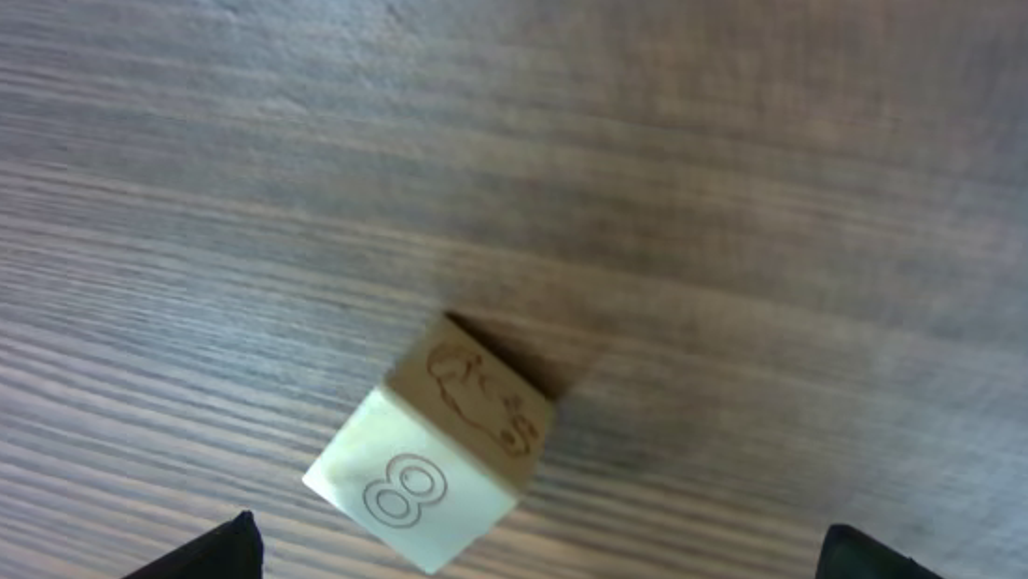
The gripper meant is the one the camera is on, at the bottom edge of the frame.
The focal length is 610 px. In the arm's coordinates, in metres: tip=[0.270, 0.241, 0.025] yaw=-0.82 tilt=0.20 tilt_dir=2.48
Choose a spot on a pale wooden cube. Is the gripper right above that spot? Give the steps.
Pale wooden cube: pixel (422, 469)
Going straight down, the gripper lands at: (574, 421)
Offset right in the picture ≈ -0.022 m
Offset up in the picture ≈ 0.007 m (measured in the arm's xy plane; from this camera angle, the point appears below the landing spot)
Picture right, in the arm's axes = (cos(yaw), sin(yaw)) = (cos(-0.82), sin(-0.82)) = (0.682, -0.731)
Picture up, in the arm's axes = (-sin(yaw), cos(yaw)) = (0.731, 0.682)
Move = offset right · picture right + offset up · picture up = -0.022 · (0.682, -0.731) + 0.007 · (0.731, 0.682) = (-0.010, 0.021) m
Target = tip + move = (0.270, 0.241) + (-0.010, 0.021) = (0.260, 0.262) m
Length of the move = √((-0.010)² + 0.021²) = 0.023 m
Lined up (within 0.02 m)? 0.023 ≥ 0.02, so no
